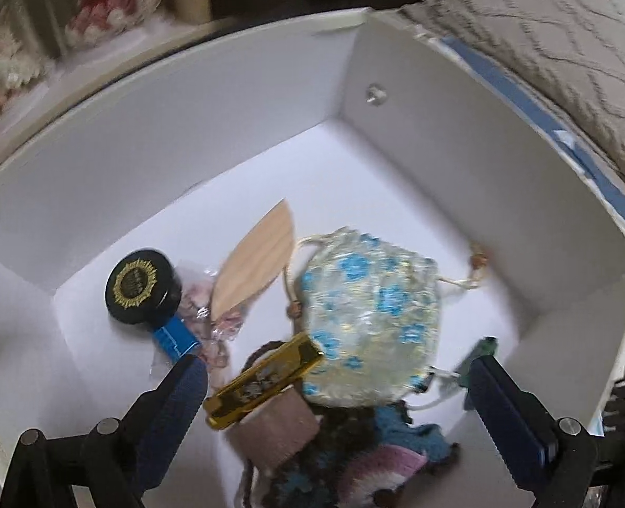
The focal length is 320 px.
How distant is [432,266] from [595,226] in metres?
0.115

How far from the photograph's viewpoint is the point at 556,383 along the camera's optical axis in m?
0.125

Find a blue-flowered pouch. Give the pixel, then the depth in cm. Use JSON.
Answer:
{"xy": [373, 315], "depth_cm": 18.8}

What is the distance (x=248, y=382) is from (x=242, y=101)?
0.585 feet

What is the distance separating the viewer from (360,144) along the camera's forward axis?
0.905ft

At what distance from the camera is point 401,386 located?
15.6 cm

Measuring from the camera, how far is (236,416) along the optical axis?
0.164 metres

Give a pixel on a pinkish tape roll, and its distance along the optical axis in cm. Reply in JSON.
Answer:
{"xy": [279, 422], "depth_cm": 14.0}

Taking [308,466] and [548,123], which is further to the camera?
[548,123]

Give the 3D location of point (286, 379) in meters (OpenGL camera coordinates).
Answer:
(-0.015, -0.068, -0.167)

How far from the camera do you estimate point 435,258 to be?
234mm

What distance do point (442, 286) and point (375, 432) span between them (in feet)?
0.398

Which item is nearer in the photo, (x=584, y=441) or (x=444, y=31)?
(x=584, y=441)

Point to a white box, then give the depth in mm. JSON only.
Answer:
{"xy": [179, 127], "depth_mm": 181}

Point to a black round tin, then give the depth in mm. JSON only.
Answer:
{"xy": [140, 283], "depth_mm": 166}

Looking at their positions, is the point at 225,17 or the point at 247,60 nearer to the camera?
the point at 247,60

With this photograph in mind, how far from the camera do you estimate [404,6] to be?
17.75 inches

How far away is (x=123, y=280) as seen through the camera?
16.8 centimetres

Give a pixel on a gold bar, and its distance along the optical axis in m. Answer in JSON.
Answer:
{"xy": [263, 381], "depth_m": 0.167}

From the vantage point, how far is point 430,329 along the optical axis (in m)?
0.182

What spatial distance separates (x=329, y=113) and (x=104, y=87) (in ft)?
1.051

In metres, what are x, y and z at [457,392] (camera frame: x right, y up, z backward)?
(0.098, -0.094, -0.189)
